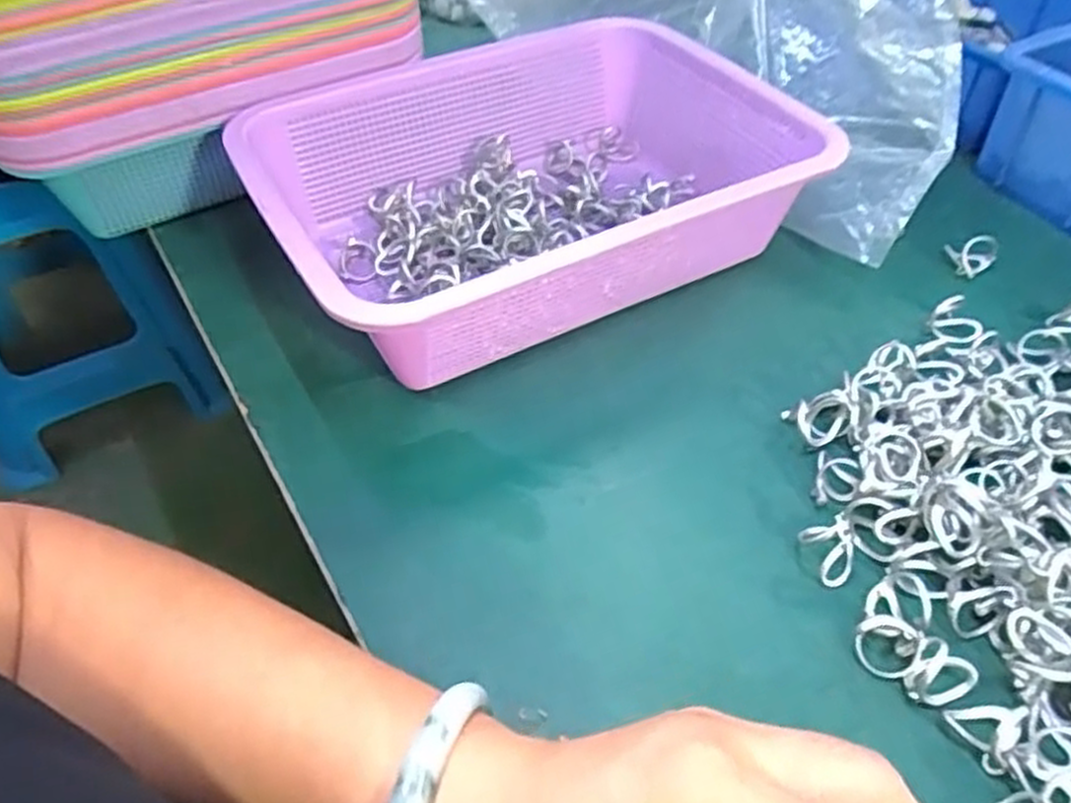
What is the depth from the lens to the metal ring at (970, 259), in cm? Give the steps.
Opposite edges: (947, 257), (998, 243)
True size across the line of sight ≈ 3.2 cm
Size in pixels = √((998 - 947)² + (257 - 243)²) = 53 px
Focal length ≈ 780 px
Distance = focal length · true size / size in pixels = 780 · 3.2 / 53 = 47.1 cm
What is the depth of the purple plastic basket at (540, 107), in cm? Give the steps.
Opposite edges: (327, 316), (824, 118)
True size across the line of sight ≈ 31.8 cm
Size in pixels = √((824 - 327)² + (316 - 118)²) = 535 px
Distance = focal length · true size / size in pixels = 780 · 31.8 / 535 = 46.4 cm
